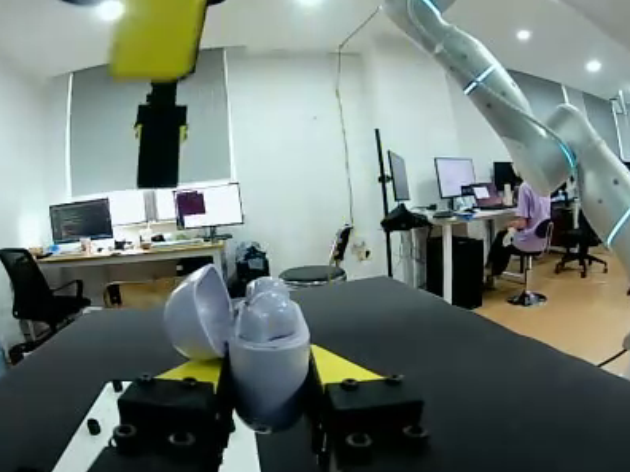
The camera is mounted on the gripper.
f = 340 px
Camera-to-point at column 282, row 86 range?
~2.83 meters
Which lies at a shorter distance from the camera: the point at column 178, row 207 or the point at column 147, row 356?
the point at column 147, row 356
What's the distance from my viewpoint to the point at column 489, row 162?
~3.15 meters
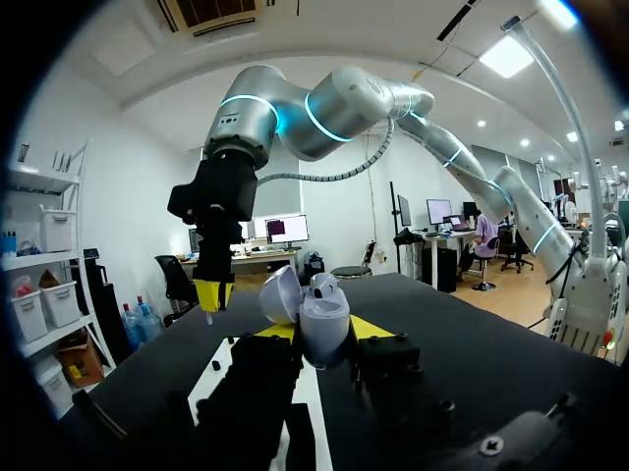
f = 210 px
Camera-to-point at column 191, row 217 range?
~0.22 meters
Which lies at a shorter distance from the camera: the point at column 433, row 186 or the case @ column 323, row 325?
the case @ column 323, row 325
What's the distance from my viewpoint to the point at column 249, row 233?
~2.80 meters
